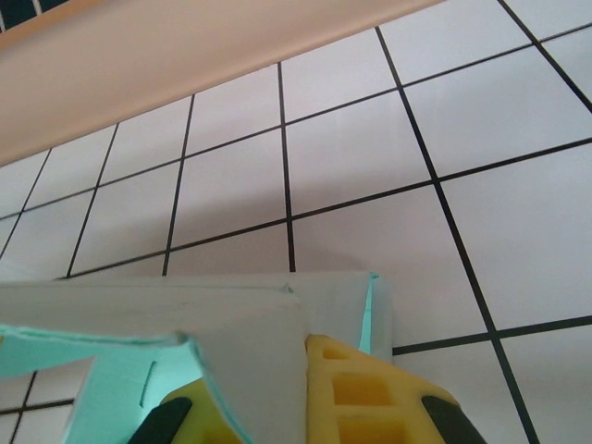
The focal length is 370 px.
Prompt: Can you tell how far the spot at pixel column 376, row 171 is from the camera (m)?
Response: It's about 0.253 m away.

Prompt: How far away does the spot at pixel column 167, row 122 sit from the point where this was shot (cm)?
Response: Depth: 38.2 cm.

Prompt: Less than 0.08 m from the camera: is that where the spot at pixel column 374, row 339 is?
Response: no

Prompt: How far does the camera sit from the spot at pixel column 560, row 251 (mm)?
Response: Roughly 185 mm.

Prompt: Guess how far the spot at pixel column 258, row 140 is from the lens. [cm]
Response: Roughly 31.5 cm from the viewpoint.

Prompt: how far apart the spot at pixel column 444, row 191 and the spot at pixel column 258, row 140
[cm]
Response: My estimate is 16.2 cm.

